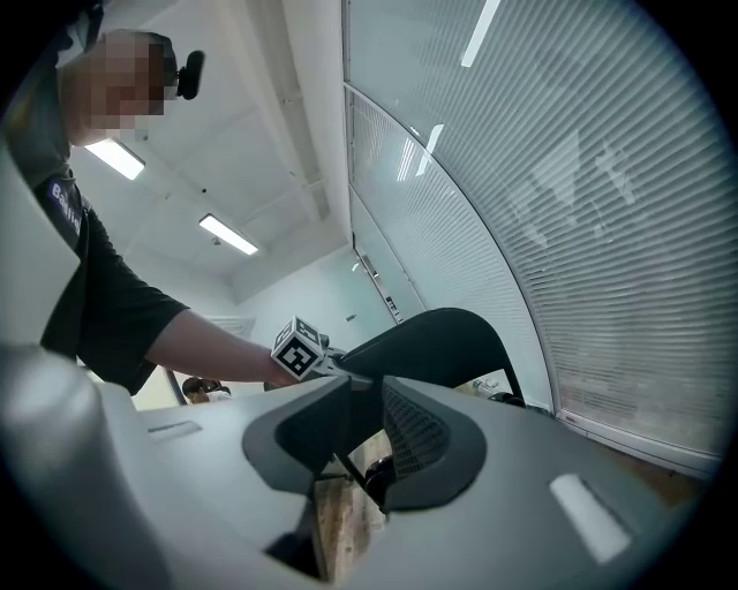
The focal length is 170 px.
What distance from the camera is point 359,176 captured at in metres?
1.666

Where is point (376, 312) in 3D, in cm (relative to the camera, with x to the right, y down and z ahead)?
(19.2, 43.4, 370.7)

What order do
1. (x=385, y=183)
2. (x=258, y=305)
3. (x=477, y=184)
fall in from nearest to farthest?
(x=477, y=184)
(x=385, y=183)
(x=258, y=305)

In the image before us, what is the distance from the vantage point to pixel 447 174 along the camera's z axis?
2.236 feet

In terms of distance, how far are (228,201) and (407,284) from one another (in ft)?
9.786

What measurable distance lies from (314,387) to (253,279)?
442.7 centimetres

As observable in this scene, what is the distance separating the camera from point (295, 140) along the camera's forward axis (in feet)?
6.350

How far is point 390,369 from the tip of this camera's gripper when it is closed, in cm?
24.7

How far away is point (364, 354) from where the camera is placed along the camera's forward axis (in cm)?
33.0

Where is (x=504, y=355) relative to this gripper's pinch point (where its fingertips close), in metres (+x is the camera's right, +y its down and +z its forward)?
(0.300, 0.082, 0.198)

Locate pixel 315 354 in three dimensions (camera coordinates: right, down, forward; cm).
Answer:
(-8.4, 9.9, 26.6)

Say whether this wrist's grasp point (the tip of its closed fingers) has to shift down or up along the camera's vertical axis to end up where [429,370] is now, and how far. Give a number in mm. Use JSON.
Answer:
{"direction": "down", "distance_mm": 106}

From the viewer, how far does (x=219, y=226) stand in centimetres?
192.1

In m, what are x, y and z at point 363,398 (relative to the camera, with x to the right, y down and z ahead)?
(-0.007, 0.211, 0.318)

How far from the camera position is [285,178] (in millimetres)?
2438

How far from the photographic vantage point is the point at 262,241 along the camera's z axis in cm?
343.3

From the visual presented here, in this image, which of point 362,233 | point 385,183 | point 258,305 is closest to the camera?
point 385,183

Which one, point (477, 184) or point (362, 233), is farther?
point (362, 233)

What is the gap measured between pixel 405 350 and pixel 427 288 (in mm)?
1322

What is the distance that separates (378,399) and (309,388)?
294 millimetres

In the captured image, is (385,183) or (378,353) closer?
(378,353)

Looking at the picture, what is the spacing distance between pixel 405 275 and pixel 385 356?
5.477 feet

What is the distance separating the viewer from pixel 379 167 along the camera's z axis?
1200mm

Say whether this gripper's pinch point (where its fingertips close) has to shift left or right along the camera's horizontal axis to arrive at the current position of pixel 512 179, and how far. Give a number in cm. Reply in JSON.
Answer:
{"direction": "right", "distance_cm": 50.5}

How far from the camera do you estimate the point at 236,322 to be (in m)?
3.062

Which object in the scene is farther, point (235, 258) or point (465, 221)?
point (235, 258)

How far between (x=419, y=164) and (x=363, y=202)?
128.2 centimetres
